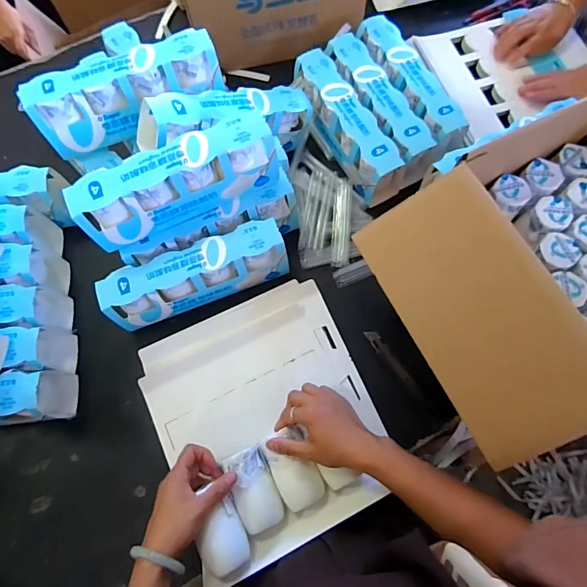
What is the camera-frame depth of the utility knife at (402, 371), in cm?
58.9
